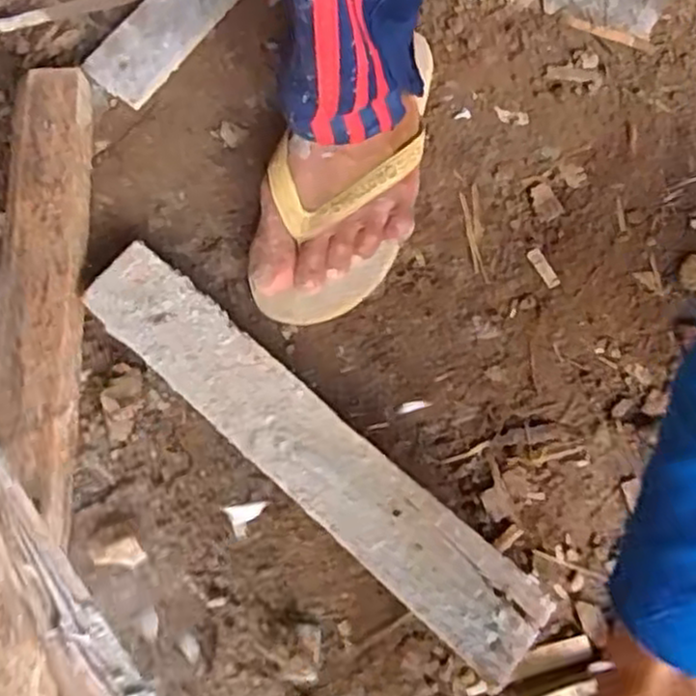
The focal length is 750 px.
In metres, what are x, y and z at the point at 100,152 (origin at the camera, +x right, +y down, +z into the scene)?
(-0.188, -0.154, 0.571)

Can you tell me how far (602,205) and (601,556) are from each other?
238mm

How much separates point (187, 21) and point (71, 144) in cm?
13.8

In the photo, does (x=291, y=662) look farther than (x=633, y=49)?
No

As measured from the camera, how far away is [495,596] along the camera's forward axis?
0.472 meters

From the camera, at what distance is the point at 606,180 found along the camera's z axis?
21.50 inches

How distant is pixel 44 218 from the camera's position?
20.37 inches

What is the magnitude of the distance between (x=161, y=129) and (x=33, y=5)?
163mm

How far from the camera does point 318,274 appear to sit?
0.520 meters

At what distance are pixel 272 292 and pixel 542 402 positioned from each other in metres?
0.198

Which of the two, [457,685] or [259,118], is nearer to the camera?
[457,685]

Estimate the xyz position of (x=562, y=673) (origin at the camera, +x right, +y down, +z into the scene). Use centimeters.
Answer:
(13.1, 18.6, 49.9)

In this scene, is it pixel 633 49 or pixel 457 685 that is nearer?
pixel 457 685

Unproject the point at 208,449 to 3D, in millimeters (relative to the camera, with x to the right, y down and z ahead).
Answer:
(-90, 59, 537)

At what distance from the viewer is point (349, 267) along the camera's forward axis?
0.526 metres

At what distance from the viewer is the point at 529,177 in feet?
1.811

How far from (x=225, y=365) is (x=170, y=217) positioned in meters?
0.132

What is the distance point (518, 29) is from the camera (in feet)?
1.874

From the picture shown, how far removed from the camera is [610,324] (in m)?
0.528

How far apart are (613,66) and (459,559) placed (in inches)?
15.04

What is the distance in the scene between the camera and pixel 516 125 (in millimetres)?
559
